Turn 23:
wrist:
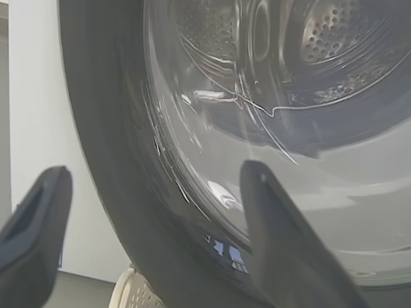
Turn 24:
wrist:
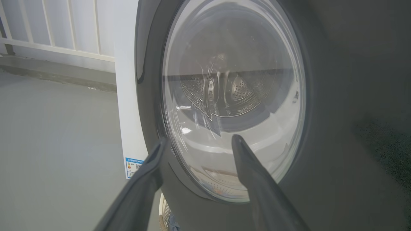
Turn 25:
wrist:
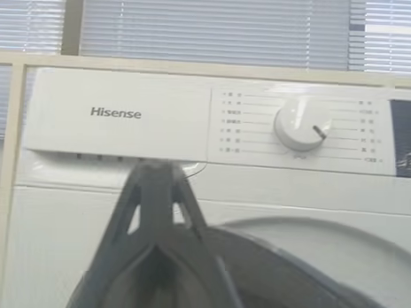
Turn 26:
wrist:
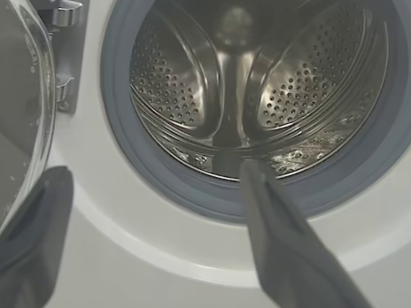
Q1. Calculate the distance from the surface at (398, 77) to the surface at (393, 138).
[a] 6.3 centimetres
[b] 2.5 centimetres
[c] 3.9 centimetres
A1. a

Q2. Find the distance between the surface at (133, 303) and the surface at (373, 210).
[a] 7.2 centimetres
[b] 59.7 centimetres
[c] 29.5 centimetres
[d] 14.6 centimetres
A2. c

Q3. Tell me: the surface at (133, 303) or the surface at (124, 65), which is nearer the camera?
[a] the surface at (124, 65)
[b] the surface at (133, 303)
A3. a

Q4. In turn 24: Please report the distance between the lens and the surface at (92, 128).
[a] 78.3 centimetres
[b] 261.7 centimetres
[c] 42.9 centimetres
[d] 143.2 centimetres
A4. a

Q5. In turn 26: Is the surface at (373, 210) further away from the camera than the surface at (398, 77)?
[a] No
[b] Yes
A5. b

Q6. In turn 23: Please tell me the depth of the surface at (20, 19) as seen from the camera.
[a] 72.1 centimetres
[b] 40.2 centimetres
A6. b

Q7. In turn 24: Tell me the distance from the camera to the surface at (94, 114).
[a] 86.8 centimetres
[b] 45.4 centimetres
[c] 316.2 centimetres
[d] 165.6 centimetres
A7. a

